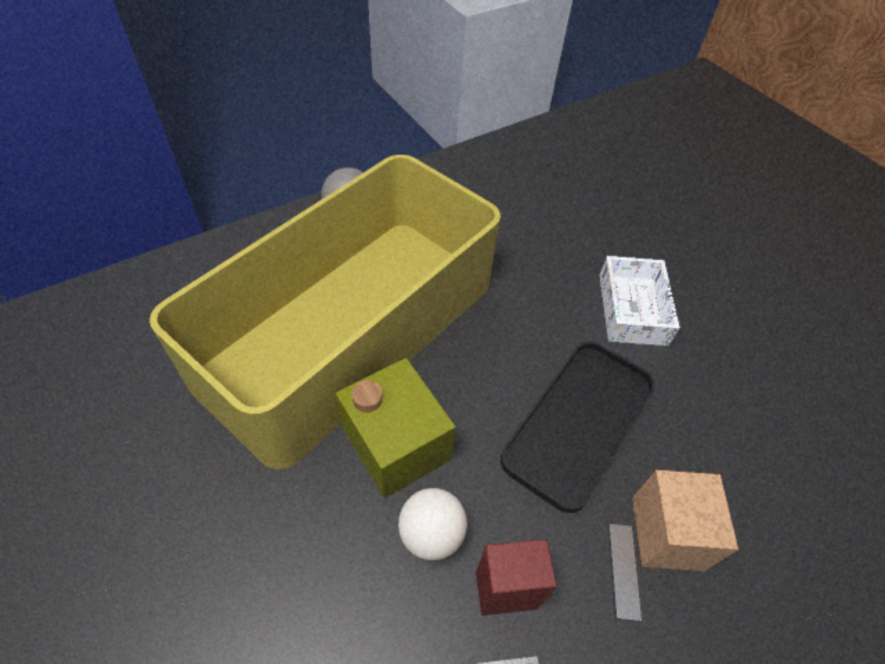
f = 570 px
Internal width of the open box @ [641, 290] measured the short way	5.8 cm
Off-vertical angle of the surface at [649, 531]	0°
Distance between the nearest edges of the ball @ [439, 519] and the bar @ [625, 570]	12.7 cm
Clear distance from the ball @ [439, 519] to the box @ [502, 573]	2.0 cm
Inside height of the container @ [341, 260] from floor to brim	10.1 cm
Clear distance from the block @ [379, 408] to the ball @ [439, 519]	2.1 cm
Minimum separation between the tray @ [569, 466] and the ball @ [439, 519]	6.2 cm
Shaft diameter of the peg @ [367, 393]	2.5 cm
